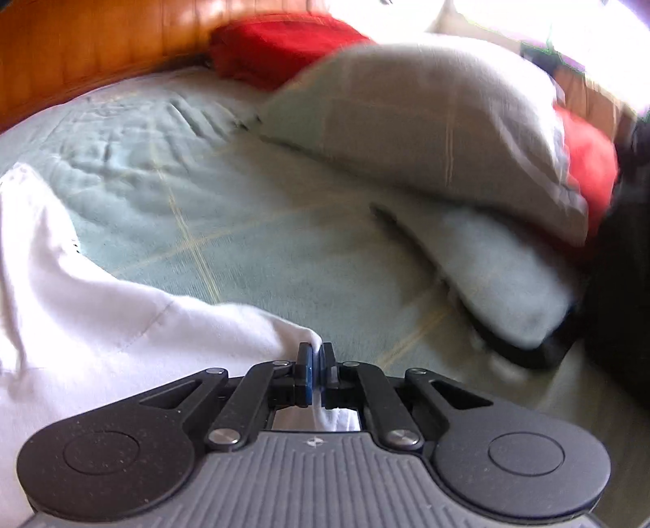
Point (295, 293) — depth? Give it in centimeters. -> 20.6 centimeters
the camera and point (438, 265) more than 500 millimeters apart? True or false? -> false
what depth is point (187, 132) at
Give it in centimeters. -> 38.5 centimeters
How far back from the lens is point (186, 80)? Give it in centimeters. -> 67.8 centimeters
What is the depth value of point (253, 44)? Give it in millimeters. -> 570 millimeters
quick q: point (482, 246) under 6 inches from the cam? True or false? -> false
